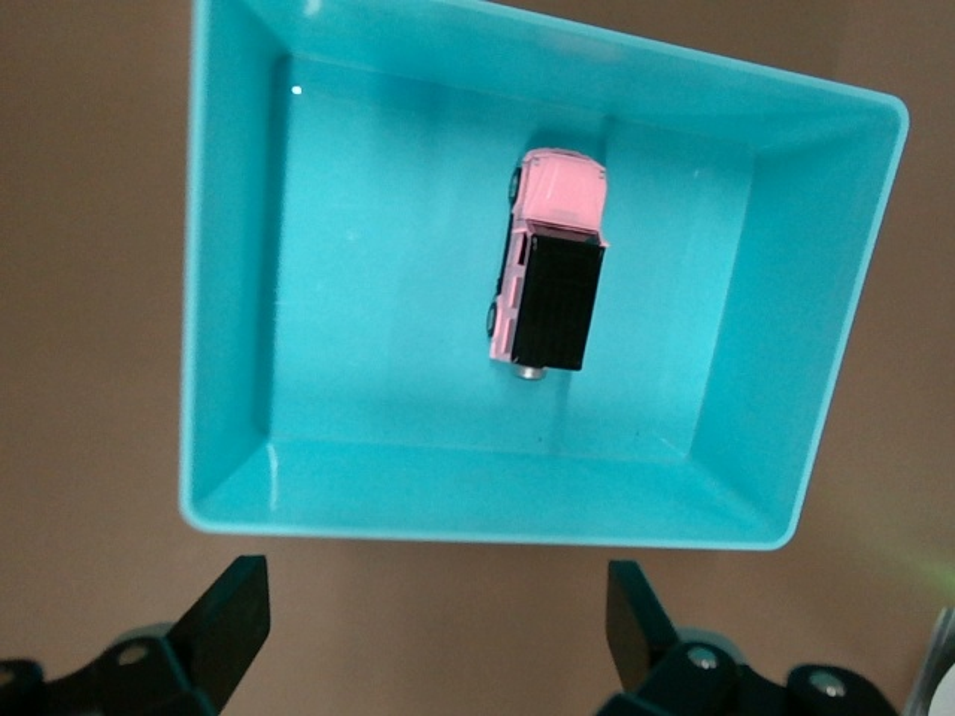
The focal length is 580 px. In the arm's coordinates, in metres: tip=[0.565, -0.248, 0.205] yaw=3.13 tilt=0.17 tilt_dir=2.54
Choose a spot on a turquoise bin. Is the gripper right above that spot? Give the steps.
Turquoise bin: at (233, 299)
Spot straight below the gripper: (412, 385)
Offset right in the image ≈ -0.090 m
Offset up in the image ≈ 0.064 m
Image right, in the arm's axes = (cos(yaw), sin(yaw)) = (cos(3.13), sin(3.13)) = (-1.000, 0.012)
Image up, in the arm's axes = (-sin(yaw), cos(yaw)) = (-0.012, -1.000)
Move = offset right * image right + offset up * image up = -0.090 * (-1.000, 0.012) + 0.064 * (-0.012, -1.000) = (0.089, -0.065) m
Target = tip + move = (0.565, -0.248) + (0.089, -0.065) = (0.654, -0.313) m
Distance to move = sqrt(0.089^2 + (-0.065)^2) = 0.110 m
Lined up (within 0.02 m)? 0.110 >= 0.02, so no
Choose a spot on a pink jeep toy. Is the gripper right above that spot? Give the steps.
Pink jeep toy: at (549, 261)
Spot straight below the gripper: (412, 385)
Offset right in the image ≈ 0.076 m
Offset up in the image ≈ 0.078 m
Image right, in the arm's axes = (cos(yaw), sin(yaw)) = (cos(3.13), sin(3.13)) = (-1.000, 0.012)
Image up, in the arm's axes = (-sin(yaw), cos(yaw)) = (-0.012, -1.000)
Move = offset right * image right + offset up * image up = 0.076 * (-1.000, 0.012) + 0.078 * (-0.012, -1.000) = (-0.077, -0.077) m
Target = tip + move = (0.565, -0.248) + (-0.077, -0.077) = (0.488, -0.325) m
Distance to move = sqrt((-0.077)^2 + (-0.077)^2) = 0.109 m
Lined up (within 0.02 m)? 0.109 >= 0.02, so no
